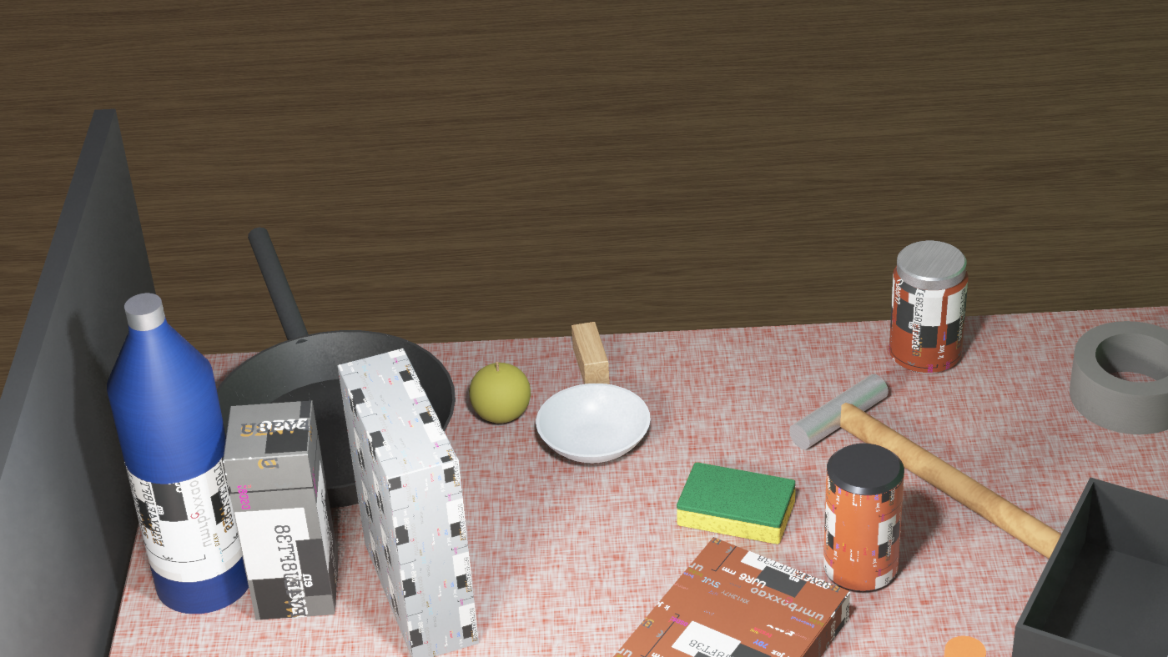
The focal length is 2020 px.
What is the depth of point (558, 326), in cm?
337.7
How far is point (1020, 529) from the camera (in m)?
1.802
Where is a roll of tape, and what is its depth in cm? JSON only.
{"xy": [1114, 393], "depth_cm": 190.5}
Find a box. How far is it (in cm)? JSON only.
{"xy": [410, 503], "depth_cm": 162.8}
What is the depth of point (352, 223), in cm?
364.7
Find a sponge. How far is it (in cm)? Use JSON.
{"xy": [736, 503], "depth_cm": 183.6}
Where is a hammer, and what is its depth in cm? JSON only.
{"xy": [918, 461], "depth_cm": 187.6}
